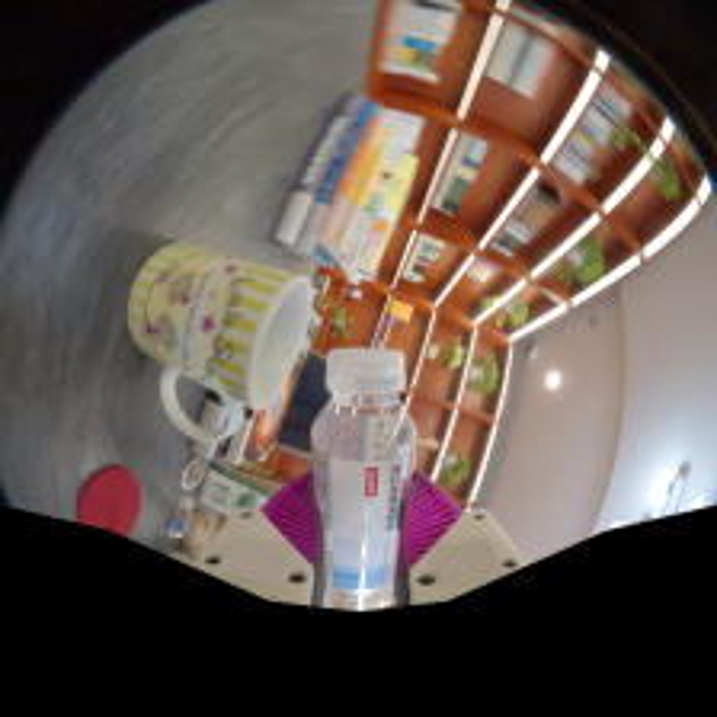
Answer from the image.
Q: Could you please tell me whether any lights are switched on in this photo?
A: Yes, several lights are on.
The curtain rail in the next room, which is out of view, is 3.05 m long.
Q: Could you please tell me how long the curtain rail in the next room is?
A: The curtain rail is 3.05 m long.
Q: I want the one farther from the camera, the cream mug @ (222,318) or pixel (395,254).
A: pixel (395,254)
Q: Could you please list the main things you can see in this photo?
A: Mug, bottle, books, shelves, plants, red disc
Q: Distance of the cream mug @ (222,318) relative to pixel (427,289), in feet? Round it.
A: roughly 8 ft
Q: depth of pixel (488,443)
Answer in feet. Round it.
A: roughly 7 ft
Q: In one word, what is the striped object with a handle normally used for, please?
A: Drinking
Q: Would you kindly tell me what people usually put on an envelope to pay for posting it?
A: A postage stamp
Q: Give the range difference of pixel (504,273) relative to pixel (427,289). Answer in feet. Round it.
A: roughly -2 ft
